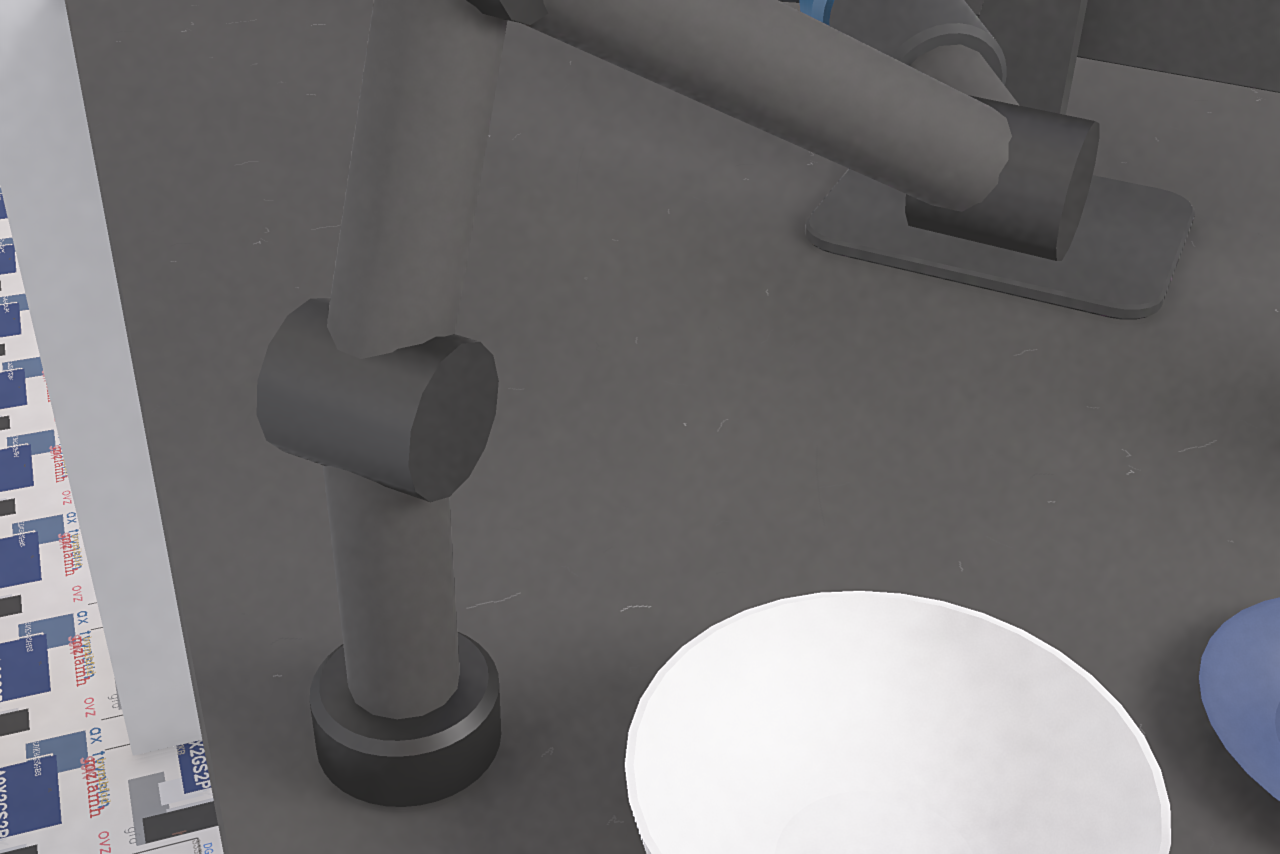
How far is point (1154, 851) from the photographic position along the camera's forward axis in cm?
51.5

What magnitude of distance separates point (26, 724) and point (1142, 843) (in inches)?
64.36

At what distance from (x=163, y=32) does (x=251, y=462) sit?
23.74 inches

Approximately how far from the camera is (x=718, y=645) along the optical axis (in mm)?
594

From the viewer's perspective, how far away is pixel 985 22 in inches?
35.37

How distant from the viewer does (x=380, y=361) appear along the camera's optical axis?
1.630ft

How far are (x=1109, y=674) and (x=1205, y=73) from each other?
0.401 m

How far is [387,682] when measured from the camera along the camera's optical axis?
0.569 metres

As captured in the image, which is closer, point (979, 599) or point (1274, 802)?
point (1274, 802)

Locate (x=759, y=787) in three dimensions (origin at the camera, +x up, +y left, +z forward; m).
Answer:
(-0.137, -0.045, 0.592)

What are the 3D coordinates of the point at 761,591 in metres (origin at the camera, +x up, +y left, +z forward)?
(-0.074, -0.054, 0.697)

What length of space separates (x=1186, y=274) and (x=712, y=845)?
54.9 cm

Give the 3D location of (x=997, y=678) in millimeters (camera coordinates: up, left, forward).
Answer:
(-97, -138, 601)

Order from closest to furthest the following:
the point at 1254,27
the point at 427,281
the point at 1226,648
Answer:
1. the point at 427,281
2. the point at 1226,648
3. the point at 1254,27

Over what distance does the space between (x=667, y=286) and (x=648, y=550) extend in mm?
246

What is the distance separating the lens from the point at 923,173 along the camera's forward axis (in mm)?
571

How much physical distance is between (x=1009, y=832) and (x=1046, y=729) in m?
0.041

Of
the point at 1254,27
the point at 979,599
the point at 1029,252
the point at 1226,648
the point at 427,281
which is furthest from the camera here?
the point at 1254,27

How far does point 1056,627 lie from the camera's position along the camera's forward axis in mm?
682

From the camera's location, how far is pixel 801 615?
0.608m

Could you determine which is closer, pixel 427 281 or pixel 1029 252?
pixel 427 281

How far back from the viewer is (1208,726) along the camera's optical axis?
0.635 m
